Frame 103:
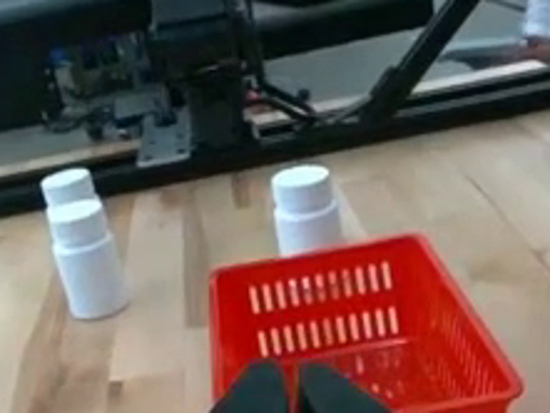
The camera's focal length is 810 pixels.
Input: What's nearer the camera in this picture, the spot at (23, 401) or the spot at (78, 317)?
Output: spot at (23, 401)
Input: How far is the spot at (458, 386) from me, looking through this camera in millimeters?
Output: 350
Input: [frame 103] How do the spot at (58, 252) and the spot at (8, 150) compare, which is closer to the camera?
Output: spot at (58, 252)
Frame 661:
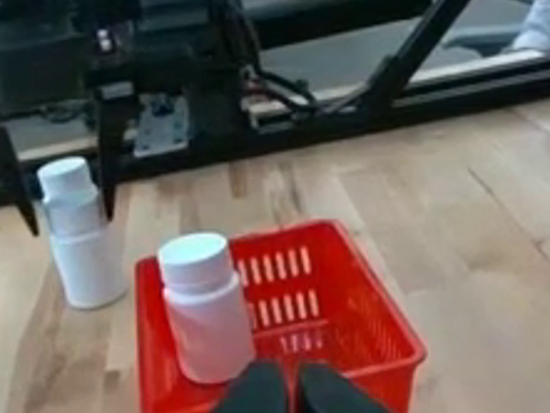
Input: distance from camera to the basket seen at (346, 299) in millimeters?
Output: 405
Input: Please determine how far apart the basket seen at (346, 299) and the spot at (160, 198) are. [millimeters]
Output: 315
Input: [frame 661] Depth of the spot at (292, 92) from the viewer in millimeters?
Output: 787
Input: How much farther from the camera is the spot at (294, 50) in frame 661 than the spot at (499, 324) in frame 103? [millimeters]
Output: 700
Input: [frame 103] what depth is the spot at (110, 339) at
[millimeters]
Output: 493
